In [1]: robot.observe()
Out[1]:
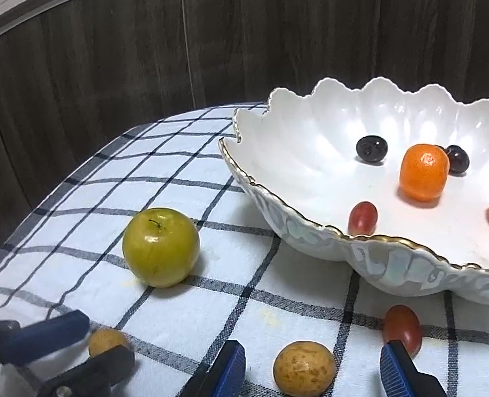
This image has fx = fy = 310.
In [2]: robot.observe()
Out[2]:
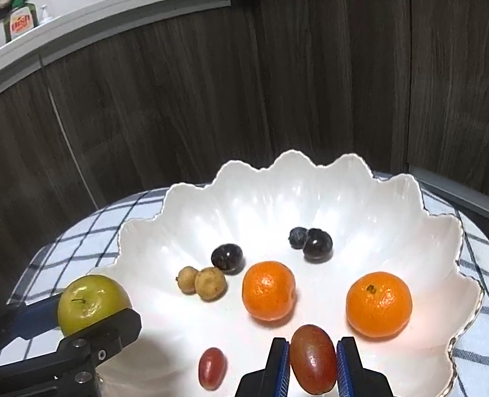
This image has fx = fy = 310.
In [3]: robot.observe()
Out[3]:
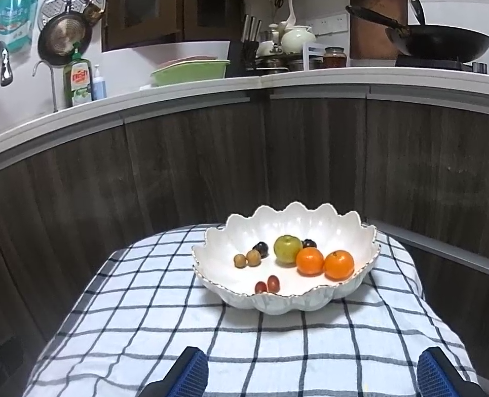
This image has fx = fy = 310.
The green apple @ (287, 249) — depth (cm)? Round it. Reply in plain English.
I'd say 49 cm.
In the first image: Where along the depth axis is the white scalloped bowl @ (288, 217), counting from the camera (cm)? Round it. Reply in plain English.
Around 13 cm.
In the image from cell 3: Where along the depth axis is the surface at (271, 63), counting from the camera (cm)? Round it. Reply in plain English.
Maybe 141 cm.
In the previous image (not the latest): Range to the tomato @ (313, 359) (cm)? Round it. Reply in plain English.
Maybe 10 cm.
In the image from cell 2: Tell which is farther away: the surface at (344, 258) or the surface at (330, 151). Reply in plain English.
It would be the surface at (330, 151).
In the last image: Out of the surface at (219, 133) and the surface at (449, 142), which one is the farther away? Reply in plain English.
The surface at (219, 133) is further away.
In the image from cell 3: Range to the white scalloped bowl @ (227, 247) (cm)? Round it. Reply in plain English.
Roughly 54 cm.
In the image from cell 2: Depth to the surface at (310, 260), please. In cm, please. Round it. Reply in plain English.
It's about 27 cm away.
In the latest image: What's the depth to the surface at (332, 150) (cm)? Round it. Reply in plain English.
Somewhere near 80 cm.
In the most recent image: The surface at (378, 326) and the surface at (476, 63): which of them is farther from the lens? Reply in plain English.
The surface at (476, 63), I'd say.
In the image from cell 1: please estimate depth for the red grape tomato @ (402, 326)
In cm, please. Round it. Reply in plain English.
Roughly 12 cm from the viewpoint.
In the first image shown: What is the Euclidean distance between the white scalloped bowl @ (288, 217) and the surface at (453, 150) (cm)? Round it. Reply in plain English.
Close to 21 cm.
